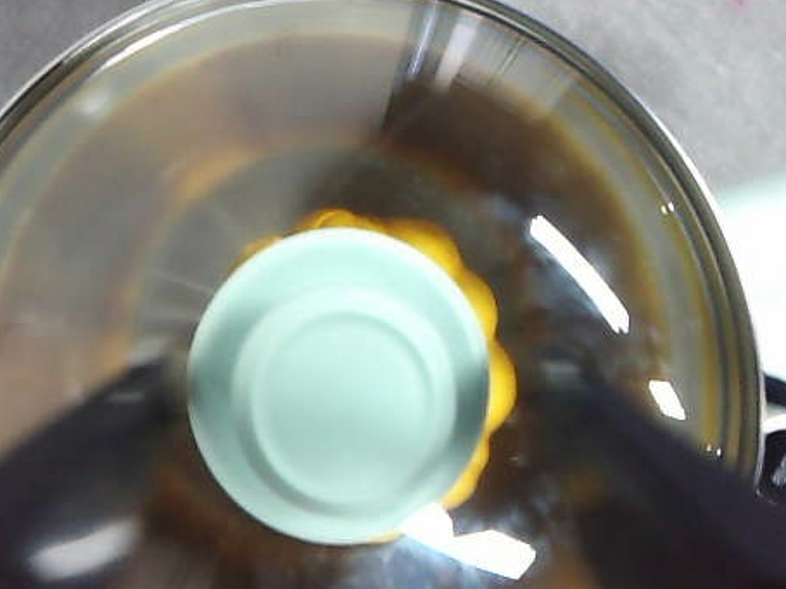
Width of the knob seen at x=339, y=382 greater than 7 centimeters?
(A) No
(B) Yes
(A) No
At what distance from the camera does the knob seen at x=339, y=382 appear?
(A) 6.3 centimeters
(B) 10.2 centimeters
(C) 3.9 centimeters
(B) 10.2 centimeters
